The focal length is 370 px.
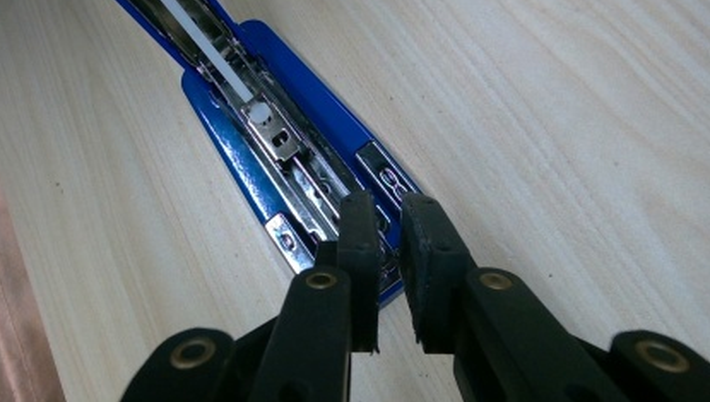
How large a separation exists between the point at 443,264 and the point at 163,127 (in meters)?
0.157

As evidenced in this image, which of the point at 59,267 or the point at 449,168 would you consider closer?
the point at 449,168

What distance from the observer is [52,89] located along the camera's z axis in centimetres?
19.2

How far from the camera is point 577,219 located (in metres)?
0.136

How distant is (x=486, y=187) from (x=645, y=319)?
0.069m

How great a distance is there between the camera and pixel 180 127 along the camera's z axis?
0.173m

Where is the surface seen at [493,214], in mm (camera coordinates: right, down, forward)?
(53, 5, 141)

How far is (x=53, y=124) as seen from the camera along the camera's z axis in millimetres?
187

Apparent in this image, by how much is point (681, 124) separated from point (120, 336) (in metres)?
0.239

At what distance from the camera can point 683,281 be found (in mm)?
126

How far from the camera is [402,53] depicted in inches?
6.31

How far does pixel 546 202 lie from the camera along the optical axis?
13.9 cm

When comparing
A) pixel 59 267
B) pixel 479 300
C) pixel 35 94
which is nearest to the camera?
pixel 479 300

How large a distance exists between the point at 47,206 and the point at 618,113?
0.255m

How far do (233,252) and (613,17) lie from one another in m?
0.181

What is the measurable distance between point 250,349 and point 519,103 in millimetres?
135

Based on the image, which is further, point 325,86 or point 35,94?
point 35,94

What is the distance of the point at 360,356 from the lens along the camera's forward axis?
140mm

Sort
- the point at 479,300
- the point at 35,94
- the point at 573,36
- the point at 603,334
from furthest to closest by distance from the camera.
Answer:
the point at 35,94, the point at 573,36, the point at 603,334, the point at 479,300

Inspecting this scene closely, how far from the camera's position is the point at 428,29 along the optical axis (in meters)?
0.160

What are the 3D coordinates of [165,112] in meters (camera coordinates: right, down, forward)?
(-0.091, -0.042, 0.176)

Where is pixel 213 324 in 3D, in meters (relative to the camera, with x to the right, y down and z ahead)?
(-0.059, 0.051, 0.153)
